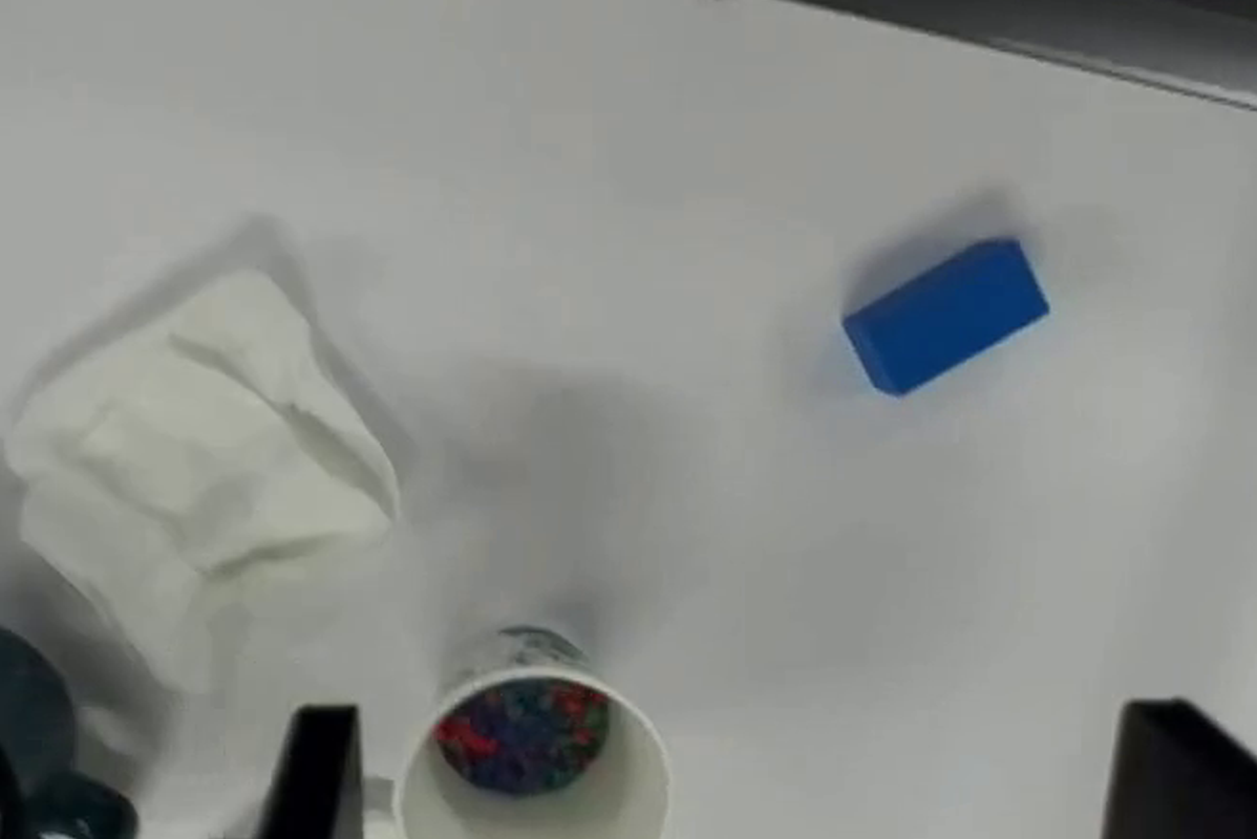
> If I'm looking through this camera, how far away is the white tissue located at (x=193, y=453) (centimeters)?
~53.2 cm
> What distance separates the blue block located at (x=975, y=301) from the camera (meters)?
~0.500 m
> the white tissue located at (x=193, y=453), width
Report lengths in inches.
~5.0 in
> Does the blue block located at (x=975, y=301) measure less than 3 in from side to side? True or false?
True
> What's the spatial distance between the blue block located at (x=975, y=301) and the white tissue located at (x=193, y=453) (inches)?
~11.5 in
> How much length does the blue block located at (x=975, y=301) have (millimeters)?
~66 mm
